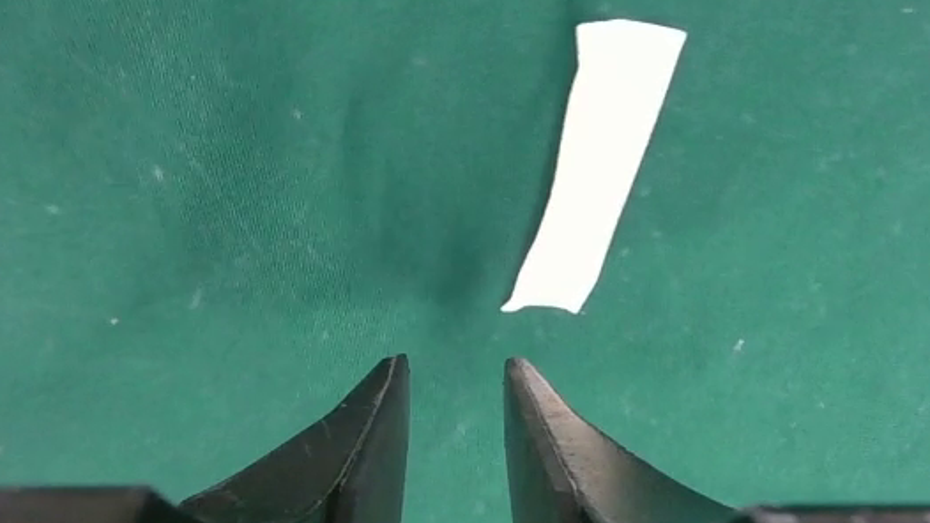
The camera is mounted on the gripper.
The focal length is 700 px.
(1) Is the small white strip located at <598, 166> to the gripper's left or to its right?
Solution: Right
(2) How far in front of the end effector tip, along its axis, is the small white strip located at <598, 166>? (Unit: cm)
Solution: 4 centimetres
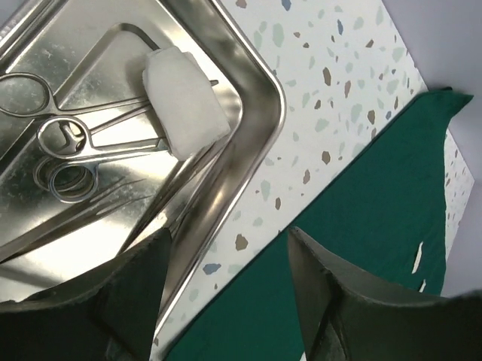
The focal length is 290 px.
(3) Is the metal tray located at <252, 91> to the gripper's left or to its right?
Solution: Right
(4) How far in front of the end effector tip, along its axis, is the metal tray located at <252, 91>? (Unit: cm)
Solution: 13 centimetres
